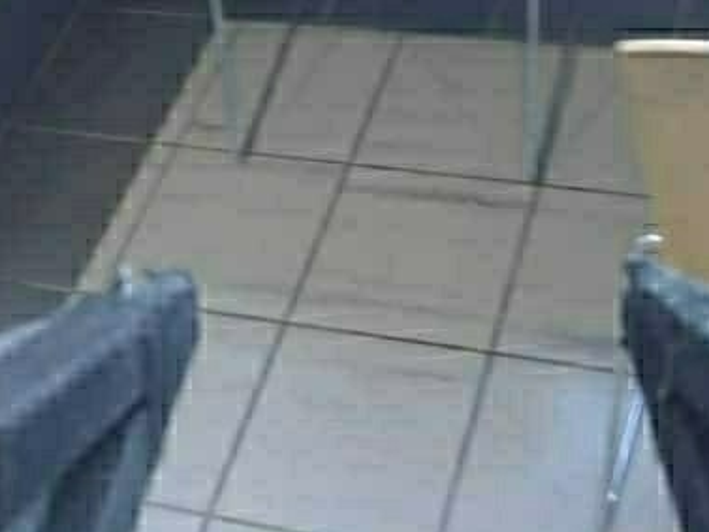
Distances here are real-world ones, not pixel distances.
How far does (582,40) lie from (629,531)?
736 millimetres

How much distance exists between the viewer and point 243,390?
156.0 centimetres

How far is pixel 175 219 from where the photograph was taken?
172.2 cm

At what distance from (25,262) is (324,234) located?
0.416m

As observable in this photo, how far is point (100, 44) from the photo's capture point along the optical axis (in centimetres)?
193.3

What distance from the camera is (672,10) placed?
1730 mm

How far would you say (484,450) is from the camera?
1.446 m

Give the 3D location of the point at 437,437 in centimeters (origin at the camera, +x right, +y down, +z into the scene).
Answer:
(9.9, 20.5, 146.9)

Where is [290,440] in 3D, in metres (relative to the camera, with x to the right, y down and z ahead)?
(-0.077, 0.213, 1.509)

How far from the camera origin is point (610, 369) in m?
1.470

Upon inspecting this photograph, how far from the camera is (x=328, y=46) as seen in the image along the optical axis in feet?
6.070

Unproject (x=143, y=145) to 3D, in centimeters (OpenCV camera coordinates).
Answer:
(-30.4, -17.5, 180.1)

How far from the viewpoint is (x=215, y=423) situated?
1.542 metres

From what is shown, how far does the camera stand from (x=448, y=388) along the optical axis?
59.05 inches

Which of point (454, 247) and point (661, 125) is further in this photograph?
point (454, 247)

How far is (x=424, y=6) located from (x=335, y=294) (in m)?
0.502

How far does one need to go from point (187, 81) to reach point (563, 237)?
2.102 ft

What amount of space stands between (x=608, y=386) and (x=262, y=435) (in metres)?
0.426

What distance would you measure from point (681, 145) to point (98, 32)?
1.364m

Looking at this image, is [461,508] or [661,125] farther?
[461,508]
